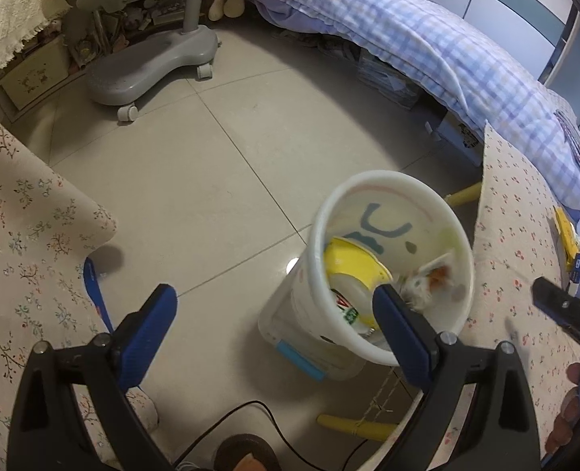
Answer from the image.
Depth comparison of the surface at (446, 49) and the surface at (371, 156): the farther is the surface at (371, 156).
As the crow flies, the surface at (446, 49) to the surface at (142, 250) is 34.2 inches.
Measured point to point, the surface at (95, 237) and the surface at (385, 29) are 33.4 inches apart.
Going straight from the surface at (371, 156) to the surface at (447, 292) covers 20.8 inches.
The estimated depth of the surface at (95, 237) from the camera is 13.1 inches.
By my estimate, the surface at (164, 246) is 19.1 inches from the camera.
The surface at (142, 250) is at a depth of 18.5 inches.
Measured from the camera, the surface at (447, 292) is 9.2 inches away.
